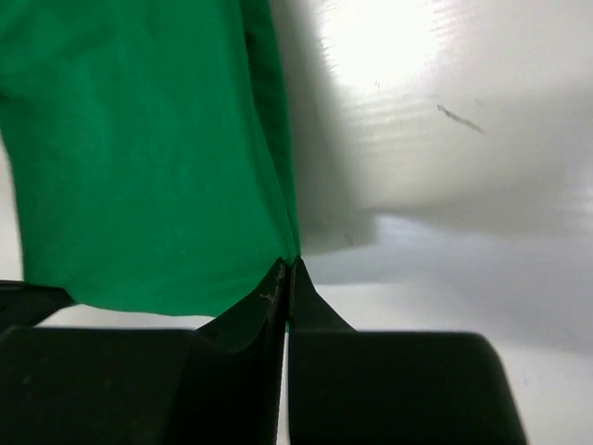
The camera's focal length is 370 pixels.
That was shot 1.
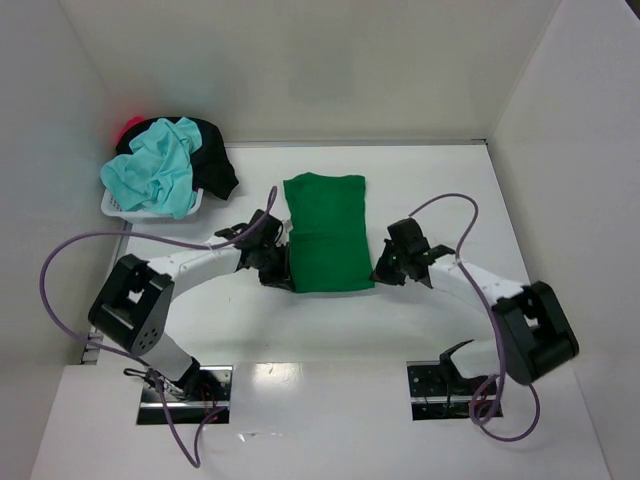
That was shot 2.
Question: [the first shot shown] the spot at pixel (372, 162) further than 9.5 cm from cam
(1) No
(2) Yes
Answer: 2

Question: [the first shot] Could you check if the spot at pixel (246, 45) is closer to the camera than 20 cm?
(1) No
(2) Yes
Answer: 2

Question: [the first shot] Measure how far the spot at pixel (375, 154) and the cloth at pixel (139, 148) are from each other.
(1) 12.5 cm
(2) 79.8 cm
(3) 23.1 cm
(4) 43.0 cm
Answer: 1

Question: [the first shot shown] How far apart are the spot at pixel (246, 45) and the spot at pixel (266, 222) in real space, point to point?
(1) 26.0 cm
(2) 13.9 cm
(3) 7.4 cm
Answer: 3

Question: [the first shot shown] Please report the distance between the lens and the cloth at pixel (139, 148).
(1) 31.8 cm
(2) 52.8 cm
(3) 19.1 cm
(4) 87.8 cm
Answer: 3

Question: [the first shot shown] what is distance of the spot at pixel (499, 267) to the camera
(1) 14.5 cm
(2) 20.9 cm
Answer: 1

